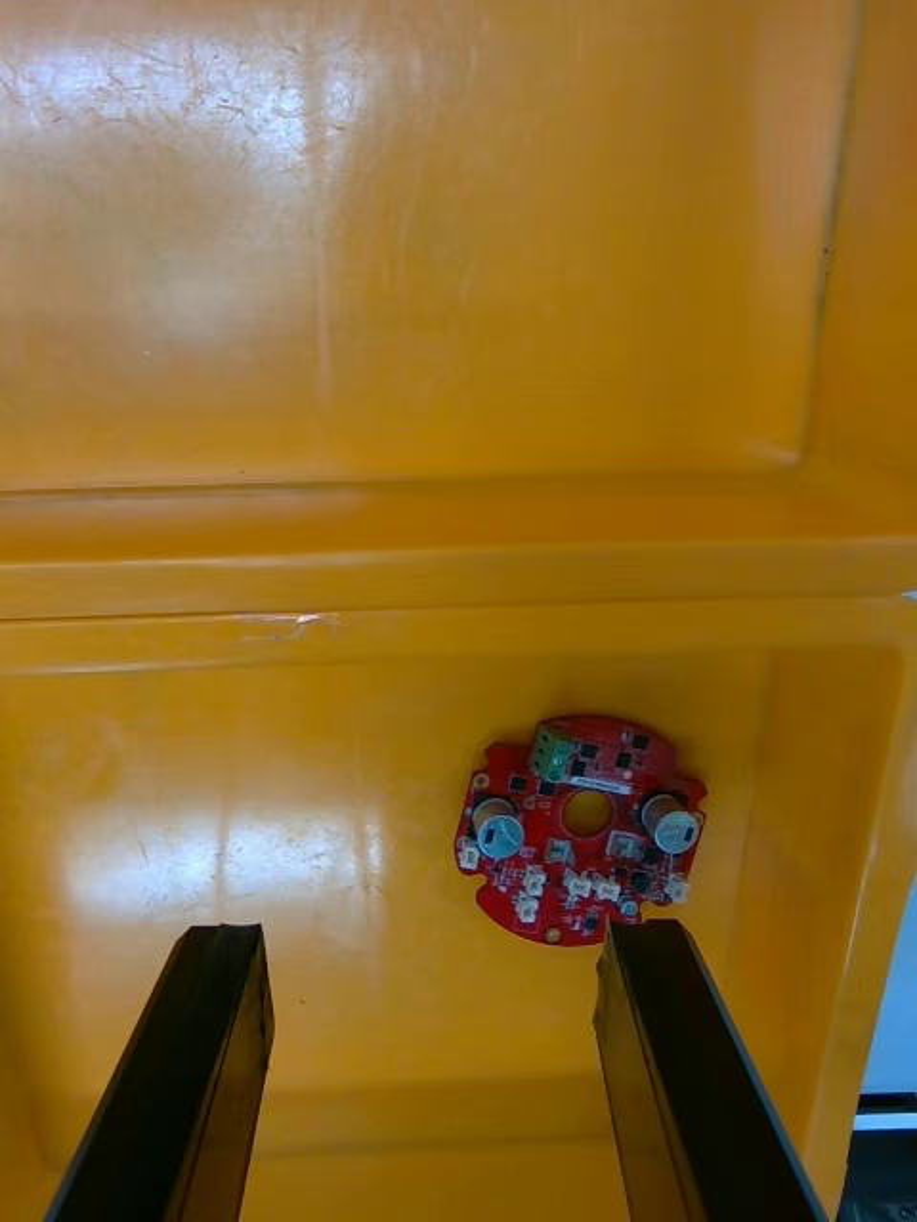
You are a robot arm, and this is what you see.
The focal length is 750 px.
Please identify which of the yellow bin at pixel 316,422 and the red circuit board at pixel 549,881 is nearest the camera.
the yellow bin

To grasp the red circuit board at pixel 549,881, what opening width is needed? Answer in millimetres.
about 89 millimetres

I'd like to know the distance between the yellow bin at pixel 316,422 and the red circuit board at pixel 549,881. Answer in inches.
about 7.2 inches

